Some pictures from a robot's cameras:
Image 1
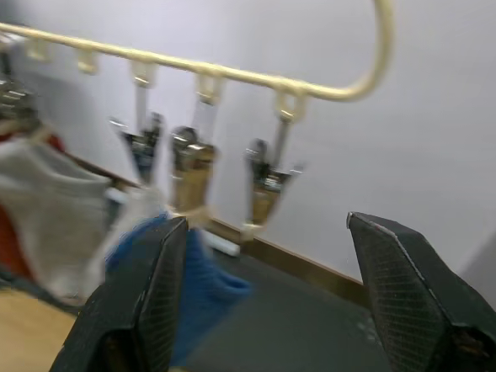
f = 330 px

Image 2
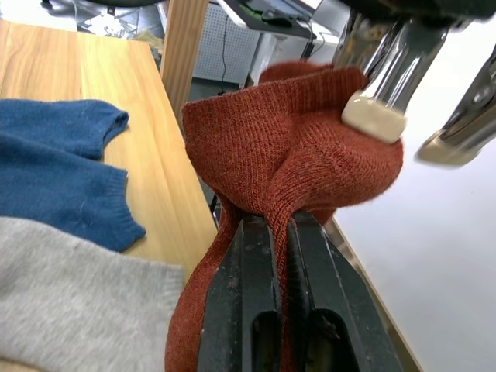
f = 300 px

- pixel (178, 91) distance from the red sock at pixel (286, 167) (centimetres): 43.8
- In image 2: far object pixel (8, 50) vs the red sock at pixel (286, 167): pixel (8, 50)
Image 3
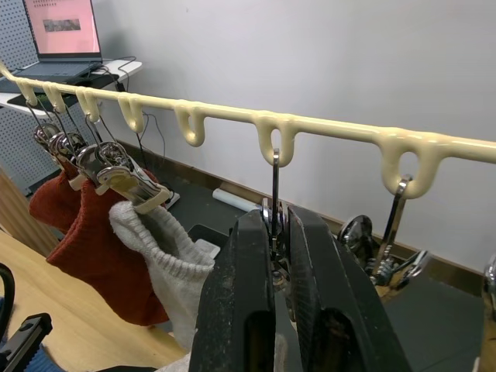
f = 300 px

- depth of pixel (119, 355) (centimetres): 35.5
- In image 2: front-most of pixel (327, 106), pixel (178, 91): pixel (327, 106)
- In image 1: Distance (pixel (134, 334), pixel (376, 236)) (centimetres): 6.3
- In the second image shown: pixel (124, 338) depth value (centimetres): 19.8
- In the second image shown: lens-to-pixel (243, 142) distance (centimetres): 9.8
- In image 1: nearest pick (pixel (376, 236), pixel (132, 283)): pixel (132, 283)
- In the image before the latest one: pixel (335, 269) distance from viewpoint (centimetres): 6.8
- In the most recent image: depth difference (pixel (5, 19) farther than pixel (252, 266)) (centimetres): 108.7
